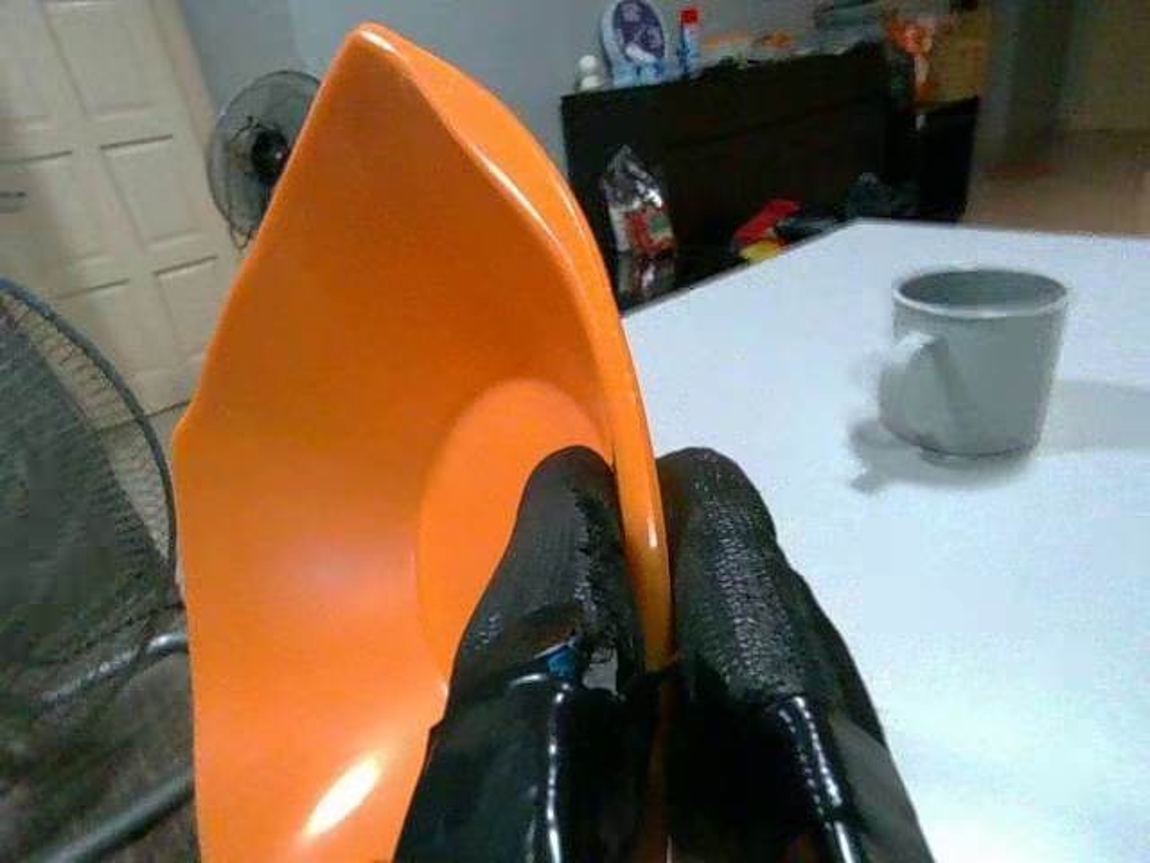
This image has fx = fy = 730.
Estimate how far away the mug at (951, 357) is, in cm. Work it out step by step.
Actual size ≈ 7.9 cm
Endpoints: (892, 348), (1054, 373)
Size in pixels = √((1054 - 892)² + (373 - 348)²) = 164 px
Depth = focal length · actual size / size in pixels = 730 · 7.9 / 164 = 35.2 cm
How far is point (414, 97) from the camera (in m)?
0.100
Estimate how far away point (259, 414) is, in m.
0.186
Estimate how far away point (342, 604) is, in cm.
19.3
